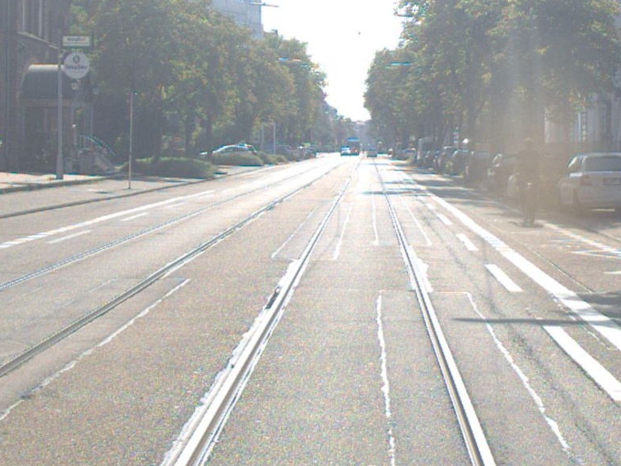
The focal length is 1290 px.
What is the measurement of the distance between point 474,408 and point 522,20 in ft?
95.9

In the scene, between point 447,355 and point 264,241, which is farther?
point 264,241

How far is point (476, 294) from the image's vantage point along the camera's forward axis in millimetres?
13214

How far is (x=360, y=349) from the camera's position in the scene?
385 inches

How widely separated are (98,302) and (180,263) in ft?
14.3

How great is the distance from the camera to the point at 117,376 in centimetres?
875

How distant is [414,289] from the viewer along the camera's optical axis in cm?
1400

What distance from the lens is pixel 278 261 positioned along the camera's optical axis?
17.0m

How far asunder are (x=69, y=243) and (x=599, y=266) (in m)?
8.34

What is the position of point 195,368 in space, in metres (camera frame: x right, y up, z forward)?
(-0.78, -0.88, 9.02)

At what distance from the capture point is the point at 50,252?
18773mm

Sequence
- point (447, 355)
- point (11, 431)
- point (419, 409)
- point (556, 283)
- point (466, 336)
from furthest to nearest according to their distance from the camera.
point (556, 283) → point (466, 336) → point (447, 355) → point (419, 409) → point (11, 431)

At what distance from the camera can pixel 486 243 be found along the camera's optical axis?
20.6m

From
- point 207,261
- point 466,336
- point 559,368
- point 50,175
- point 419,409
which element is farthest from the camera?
point 50,175

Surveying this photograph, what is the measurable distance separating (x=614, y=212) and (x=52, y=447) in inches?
1032

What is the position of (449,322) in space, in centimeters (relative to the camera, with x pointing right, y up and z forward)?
(123, -75, 1144)

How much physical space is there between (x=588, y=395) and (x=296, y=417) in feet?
6.48

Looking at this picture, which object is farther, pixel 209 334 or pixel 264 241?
pixel 264 241

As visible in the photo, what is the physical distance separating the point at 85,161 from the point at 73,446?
156 feet

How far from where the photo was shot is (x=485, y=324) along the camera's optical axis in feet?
37.3

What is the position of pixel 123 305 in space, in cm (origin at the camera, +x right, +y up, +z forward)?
(-179, -66, 1274)

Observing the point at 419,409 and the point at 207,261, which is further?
the point at 207,261

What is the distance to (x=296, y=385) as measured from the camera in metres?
8.37
